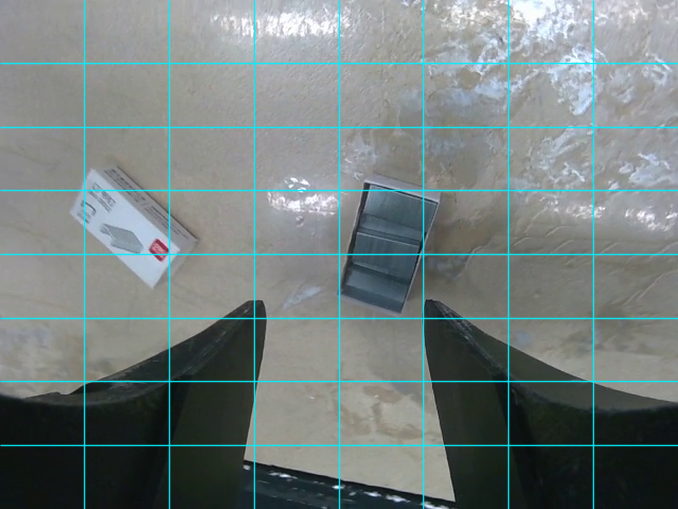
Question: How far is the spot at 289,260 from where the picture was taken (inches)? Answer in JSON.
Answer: {"result_in": 7.7}

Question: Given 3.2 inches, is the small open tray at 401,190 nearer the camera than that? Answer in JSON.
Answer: {"result": false}

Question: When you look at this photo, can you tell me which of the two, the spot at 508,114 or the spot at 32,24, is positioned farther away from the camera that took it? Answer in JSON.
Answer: {"result": "spot at 32,24"}

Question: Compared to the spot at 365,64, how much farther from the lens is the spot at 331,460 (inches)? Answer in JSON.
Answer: {"result_in": 3.3}

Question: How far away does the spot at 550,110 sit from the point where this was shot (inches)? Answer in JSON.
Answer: {"result_in": 5.8}

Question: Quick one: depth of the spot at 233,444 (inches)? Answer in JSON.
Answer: {"result_in": 4.3}

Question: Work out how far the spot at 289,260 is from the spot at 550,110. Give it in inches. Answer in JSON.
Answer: {"result_in": 4.8}

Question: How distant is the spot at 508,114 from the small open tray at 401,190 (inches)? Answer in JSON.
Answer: {"result_in": 1.8}

